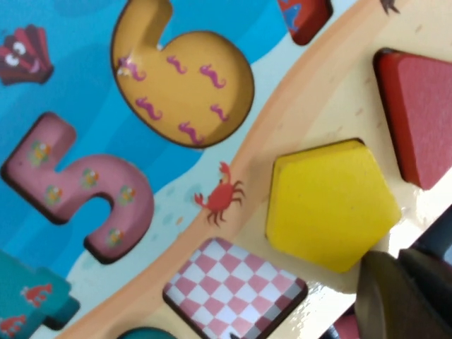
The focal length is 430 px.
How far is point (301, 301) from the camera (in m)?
0.130
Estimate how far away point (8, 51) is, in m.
0.101
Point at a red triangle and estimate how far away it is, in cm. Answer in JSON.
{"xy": [420, 120], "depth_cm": 10.8}
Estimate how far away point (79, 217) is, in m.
0.115
